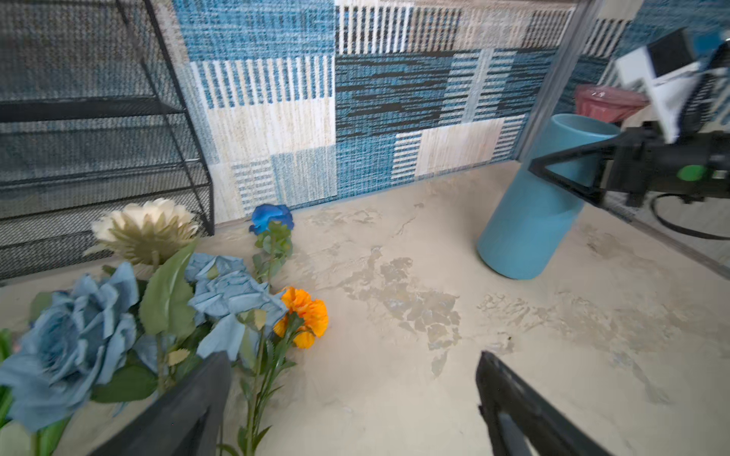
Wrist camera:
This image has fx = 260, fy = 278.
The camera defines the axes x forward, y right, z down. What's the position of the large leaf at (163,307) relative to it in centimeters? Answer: (23.1, -16.9, 7.4)
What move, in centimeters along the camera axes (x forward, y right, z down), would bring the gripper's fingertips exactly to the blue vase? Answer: (24.0, 24.4, -6.0)
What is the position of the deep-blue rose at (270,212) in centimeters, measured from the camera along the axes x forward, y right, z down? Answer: (40.4, -12.7, -1.1)
